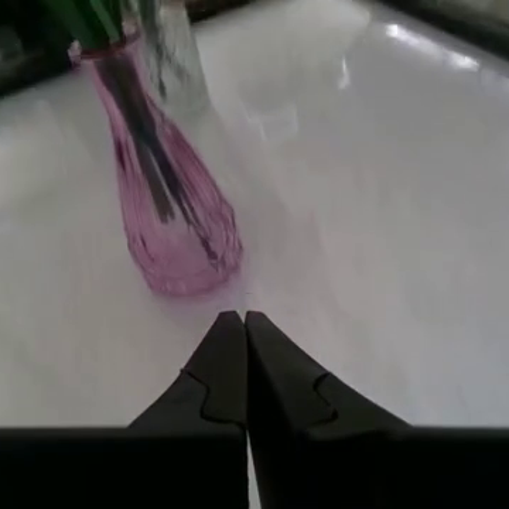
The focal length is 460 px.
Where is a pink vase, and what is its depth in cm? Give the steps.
Pixel: (176, 209)
Opposite edges: (130, 40), (198, 293)
Size in the image = √((198 − 130)² + (293 − 40)²) = 262 px
Actual size ≈ 14.2 cm
Distance = focal length × actual size / size in the image = 460 × 14.2 / 262 = 24.9 cm
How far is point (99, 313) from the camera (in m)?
0.286
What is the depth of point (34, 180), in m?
0.427
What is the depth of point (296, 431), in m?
0.061
